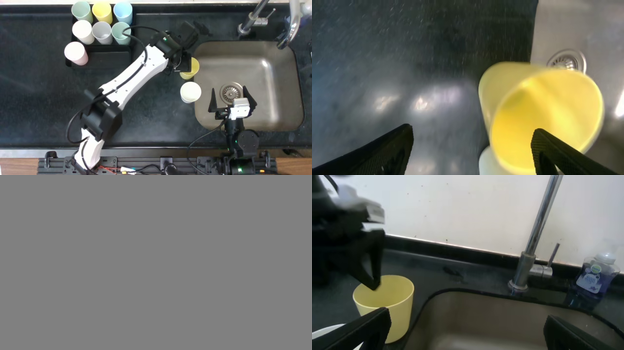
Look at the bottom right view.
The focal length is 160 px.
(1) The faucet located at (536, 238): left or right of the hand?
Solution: right
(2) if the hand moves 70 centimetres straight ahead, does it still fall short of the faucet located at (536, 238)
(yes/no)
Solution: no
